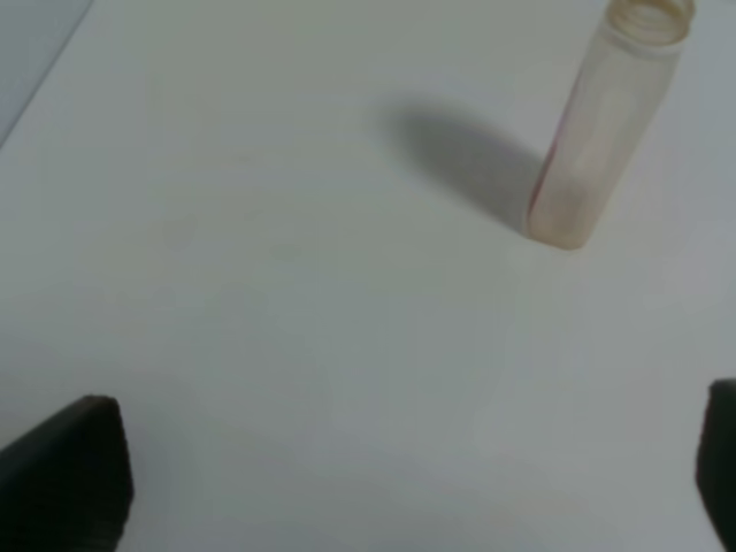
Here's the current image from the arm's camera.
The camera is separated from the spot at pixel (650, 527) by 350 mm.
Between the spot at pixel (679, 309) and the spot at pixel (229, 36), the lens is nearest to the spot at pixel (679, 309).
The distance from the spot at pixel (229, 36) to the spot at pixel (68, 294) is 242 mm.
